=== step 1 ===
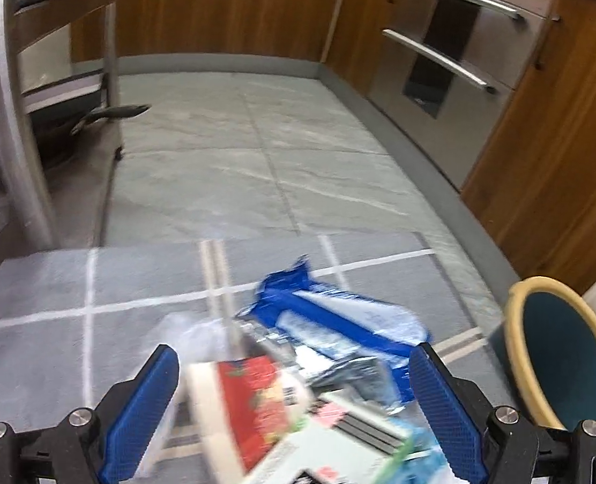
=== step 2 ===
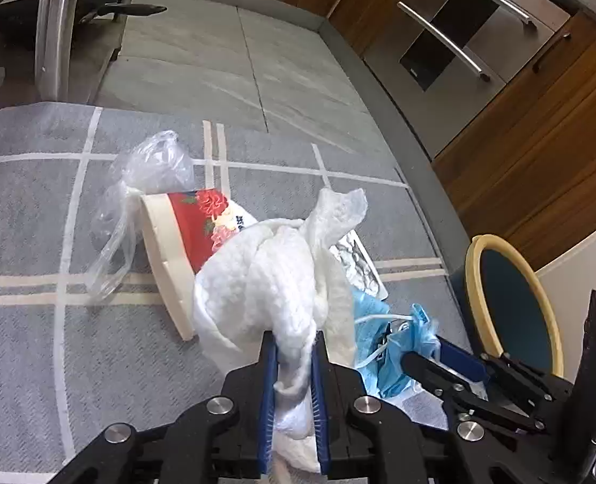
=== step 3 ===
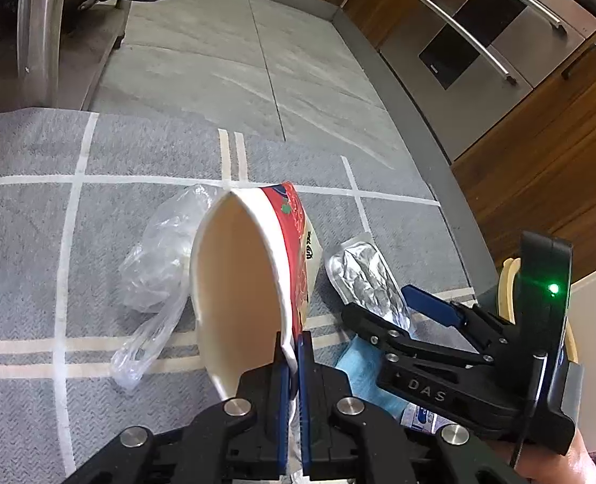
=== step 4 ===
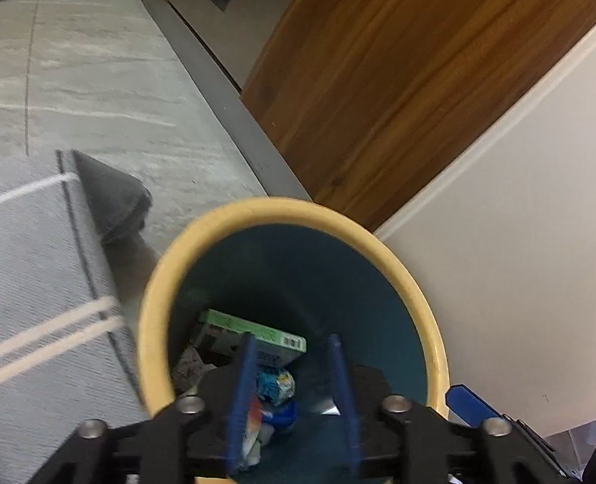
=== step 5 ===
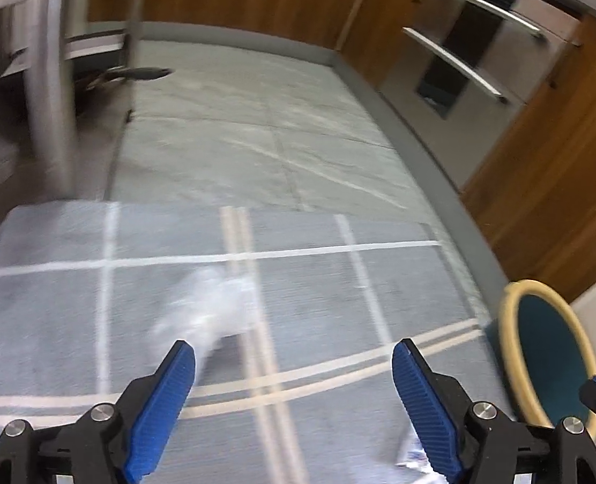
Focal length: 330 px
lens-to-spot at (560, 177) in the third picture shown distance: 52 cm
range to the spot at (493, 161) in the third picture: 68 cm
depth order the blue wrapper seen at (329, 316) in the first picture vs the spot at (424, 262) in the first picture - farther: the spot at (424, 262) in the first picture
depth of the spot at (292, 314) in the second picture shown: 11 cm
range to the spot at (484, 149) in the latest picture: 73 cm
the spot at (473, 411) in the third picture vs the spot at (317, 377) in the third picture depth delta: 4 cm
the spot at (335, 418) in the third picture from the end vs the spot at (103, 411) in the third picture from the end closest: the spot at (335, 418) in the third picture from the end
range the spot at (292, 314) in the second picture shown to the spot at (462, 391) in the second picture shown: 13 cm
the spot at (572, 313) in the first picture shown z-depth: 36 cm
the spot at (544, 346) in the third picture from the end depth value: 12 cm
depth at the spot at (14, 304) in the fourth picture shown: 15 cm
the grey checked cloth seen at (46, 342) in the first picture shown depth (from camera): 21 cm
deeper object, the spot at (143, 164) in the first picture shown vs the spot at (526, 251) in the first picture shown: the spot at (143, 164) in the first picture shown
